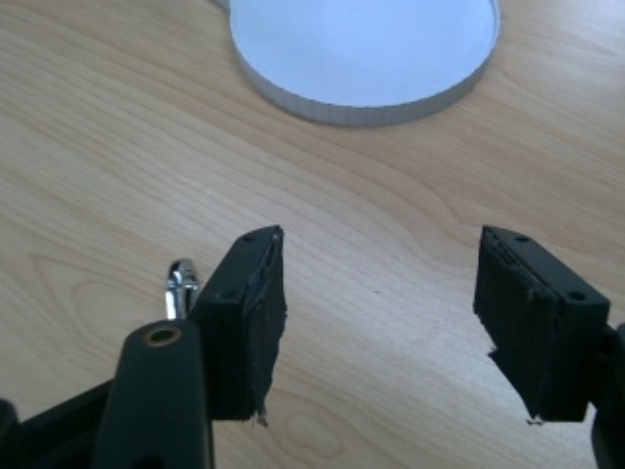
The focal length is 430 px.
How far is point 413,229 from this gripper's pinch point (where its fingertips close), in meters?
0.10

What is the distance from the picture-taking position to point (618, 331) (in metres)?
0.06

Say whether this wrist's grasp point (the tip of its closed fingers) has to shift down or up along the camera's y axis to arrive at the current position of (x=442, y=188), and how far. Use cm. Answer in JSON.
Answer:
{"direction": "up", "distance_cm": 3.0}

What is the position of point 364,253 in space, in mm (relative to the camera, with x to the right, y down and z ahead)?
(26, 9, 206)

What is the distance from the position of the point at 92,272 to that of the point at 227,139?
0.10 m

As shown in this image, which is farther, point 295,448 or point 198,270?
point 198,270

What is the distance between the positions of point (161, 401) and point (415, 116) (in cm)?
21.4

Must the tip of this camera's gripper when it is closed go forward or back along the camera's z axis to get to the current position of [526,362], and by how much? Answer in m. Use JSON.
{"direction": "back", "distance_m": 0.036}

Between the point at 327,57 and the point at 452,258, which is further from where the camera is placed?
the point at 327,57

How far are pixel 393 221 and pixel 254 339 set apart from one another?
14.8 cm

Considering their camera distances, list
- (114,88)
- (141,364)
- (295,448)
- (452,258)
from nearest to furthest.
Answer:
(141,364) < (295,448) < (452,258) < (114,88)

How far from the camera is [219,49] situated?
27.6 centimetres

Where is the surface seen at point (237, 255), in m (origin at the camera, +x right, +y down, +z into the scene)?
(-0.015, 0.004, 0.089)

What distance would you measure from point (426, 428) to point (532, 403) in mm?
108

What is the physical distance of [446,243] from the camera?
8.02 inches

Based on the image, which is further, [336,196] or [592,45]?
[592,45]

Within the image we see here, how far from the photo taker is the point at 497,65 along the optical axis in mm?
252

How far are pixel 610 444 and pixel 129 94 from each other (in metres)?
0.28

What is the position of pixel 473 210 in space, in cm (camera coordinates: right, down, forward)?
(8.2, -1.2, 21.1)

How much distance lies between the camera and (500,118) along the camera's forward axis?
0.23 meters

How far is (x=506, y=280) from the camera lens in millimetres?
82

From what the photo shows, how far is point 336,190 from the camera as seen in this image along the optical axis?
0.730 ft

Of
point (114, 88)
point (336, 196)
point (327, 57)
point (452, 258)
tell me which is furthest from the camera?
point (114, 88)

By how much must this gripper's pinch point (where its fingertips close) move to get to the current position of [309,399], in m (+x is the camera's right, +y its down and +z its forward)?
(-0.018, 0.063, 0.067)

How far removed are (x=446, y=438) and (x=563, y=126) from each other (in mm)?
180

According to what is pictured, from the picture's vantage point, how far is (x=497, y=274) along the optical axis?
3.40 inches

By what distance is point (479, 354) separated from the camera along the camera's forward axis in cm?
18.0
